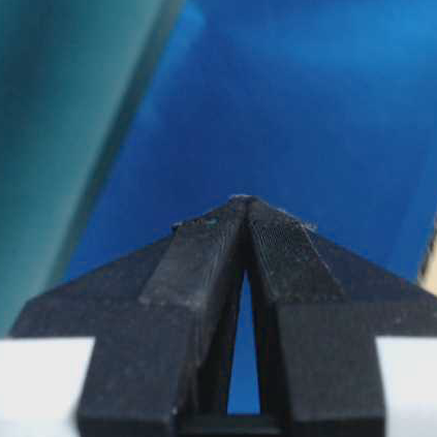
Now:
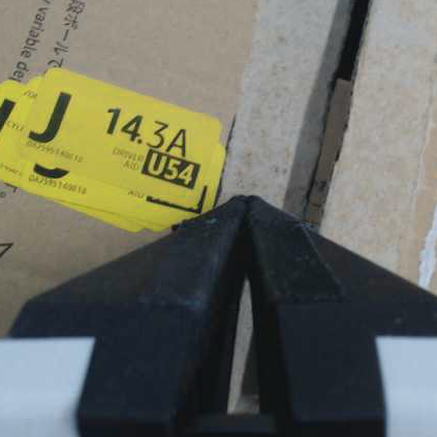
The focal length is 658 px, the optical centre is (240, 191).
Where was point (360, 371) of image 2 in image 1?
on the gripper
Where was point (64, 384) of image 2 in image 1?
on the gripper
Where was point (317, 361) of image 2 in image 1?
on the gripper
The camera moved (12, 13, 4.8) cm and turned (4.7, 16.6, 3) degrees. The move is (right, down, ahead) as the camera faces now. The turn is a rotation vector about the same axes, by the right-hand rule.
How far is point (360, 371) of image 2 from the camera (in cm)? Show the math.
Match in image 1: it moves with the camera, so can't triangulate
Depth by eye ≈ 6.8 cm
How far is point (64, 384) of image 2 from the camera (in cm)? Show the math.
Match in image 1: it moves with the camera, so can't triangulate
Depth by eye ≈ 6.5 cm
